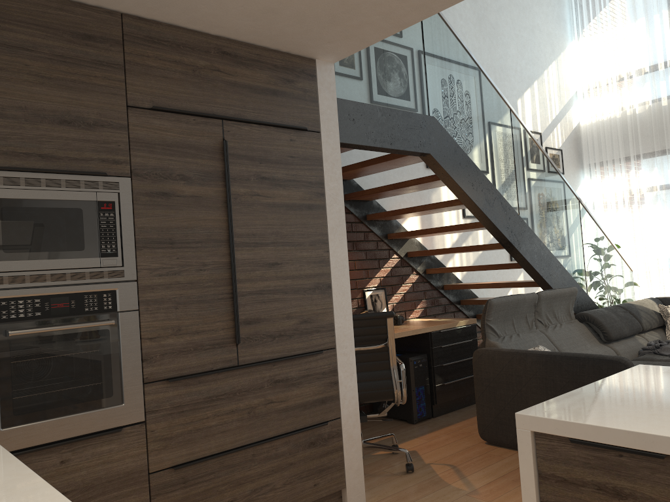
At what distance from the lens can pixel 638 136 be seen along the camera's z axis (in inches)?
287

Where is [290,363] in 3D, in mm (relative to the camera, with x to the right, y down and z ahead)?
(-221, 556, 2856)

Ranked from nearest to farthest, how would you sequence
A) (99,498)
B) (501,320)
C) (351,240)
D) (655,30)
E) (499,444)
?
(99,498)
(499,444)
(501,320)
(351,240)
(655,30)

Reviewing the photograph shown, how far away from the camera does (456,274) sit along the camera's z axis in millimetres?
5983

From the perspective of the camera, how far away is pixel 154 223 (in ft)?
8.04

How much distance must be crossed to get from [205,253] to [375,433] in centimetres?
245

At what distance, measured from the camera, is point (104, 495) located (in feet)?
7.33

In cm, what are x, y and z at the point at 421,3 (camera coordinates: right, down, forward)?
(38, -109, 255)

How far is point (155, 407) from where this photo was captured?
239 centimetres

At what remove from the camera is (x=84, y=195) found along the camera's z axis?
2.27m

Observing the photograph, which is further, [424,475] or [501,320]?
[501,320]

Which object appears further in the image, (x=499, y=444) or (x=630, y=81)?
(x=630, y=81)

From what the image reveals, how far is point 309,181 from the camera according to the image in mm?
3026

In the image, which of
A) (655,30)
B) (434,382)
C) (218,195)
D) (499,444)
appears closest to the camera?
(218,195)

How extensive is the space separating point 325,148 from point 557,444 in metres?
2.06

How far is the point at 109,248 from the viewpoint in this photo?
2.32 meters

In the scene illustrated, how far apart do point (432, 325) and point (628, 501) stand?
3527 millimetres

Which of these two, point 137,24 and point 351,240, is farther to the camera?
point 351,240

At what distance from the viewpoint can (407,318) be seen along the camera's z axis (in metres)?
5.45

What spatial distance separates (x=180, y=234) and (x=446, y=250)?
3.10 meters

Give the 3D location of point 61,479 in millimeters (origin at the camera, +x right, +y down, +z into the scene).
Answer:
(-1009, 844, 2142)

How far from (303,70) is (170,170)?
972 mm

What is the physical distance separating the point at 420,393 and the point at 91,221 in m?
2.78
